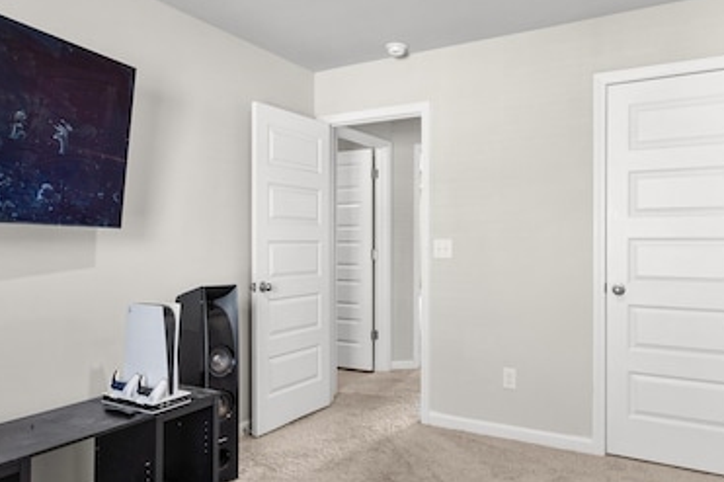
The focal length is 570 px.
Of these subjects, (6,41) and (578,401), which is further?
(578,401)

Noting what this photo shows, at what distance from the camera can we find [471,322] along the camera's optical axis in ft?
11.8

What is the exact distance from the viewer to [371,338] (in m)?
5.25

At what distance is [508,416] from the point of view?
3.48m

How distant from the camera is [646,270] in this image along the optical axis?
10.2ft

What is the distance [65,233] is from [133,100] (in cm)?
70

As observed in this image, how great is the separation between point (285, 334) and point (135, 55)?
6.07ft

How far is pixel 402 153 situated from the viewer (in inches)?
213

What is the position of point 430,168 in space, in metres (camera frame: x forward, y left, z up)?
(3.75, -0.45, 0.47)

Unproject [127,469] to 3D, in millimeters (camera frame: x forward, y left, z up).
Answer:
(2398, 992, -968)

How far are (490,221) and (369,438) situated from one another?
5.03ft

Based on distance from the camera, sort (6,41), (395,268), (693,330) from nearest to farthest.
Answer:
(6,41) < (693,330) < (395,268)

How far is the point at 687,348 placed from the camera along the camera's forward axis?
2999 millimetres

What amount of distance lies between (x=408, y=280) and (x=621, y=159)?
2.60 metres

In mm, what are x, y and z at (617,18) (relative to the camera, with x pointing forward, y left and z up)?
(3183, -1428, 1241)

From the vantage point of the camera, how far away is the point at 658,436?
306 centimetres

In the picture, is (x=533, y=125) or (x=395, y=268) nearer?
(x=533, y=125)

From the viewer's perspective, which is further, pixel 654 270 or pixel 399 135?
pixel 399 135

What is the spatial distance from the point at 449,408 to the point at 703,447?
1.42 meters

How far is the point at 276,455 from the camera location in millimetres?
3174

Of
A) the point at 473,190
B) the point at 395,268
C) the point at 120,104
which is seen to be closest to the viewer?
the point at 120,104

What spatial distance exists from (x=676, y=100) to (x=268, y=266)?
8.10 ft

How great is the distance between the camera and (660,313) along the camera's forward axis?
10.1ft
